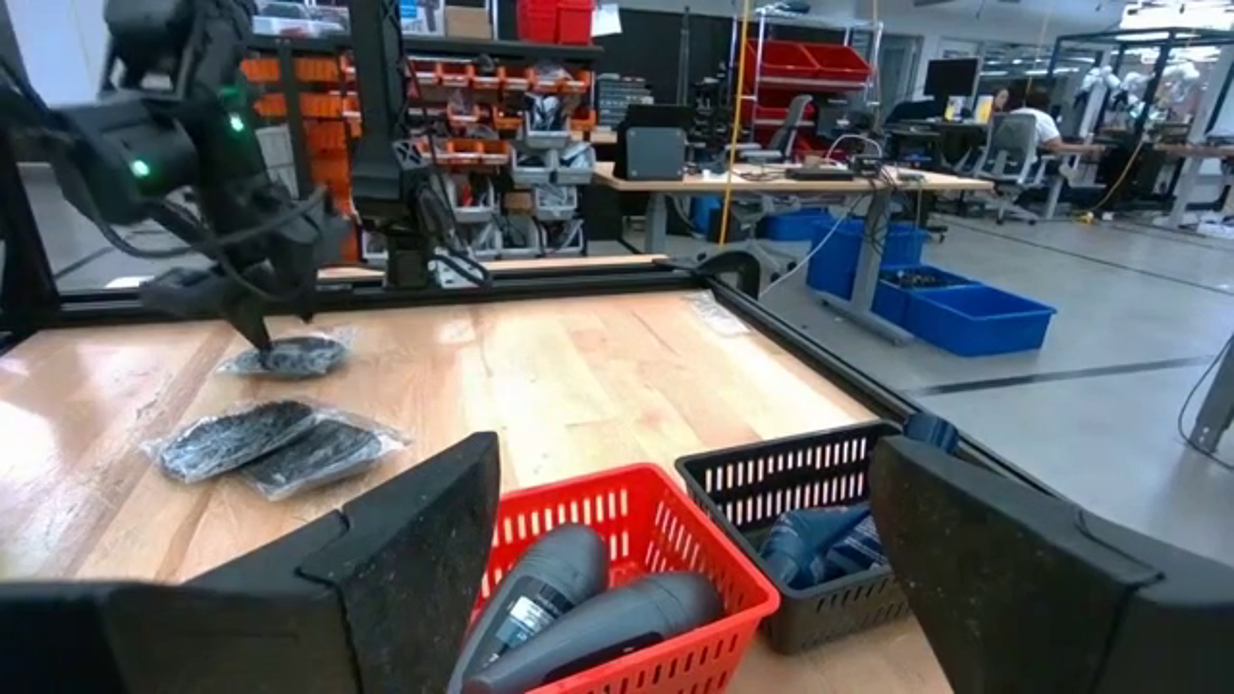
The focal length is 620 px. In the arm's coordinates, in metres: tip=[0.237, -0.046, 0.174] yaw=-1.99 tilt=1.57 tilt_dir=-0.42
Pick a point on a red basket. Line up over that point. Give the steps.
Red basket: pixel (627, 500)
Going straight down, the gripper lands: below the picture
Offset right in the picture ≈ -0.005 m
Offset up in the picture ≈ 0.181 m
Picture right, in the arm's axes = (cos(yaw), sin(yaw)) = (cos(-1.99), sin(-1.99)) = (-0.407, -0.913)
Picture up, in the arm's axes = (-sin(yaw), cos(yaw)) = (0.913, -0.407)
Move = offset right × picture right + offset up × picture up = -0.005 × (-0.407, -0.913) + 0.181 × (0.913, -0.407) = (0.167, -0.069) m
New position = tip + move = (0.237, -0.046) + (0.167, -0.069) = (0.404, -0.115) m
Distance to move = √(0.167² + (-0.069)²) = 0.181 m
Lined up before the move (within 0.02 m)? 0.181 ≥ 0.02, so no
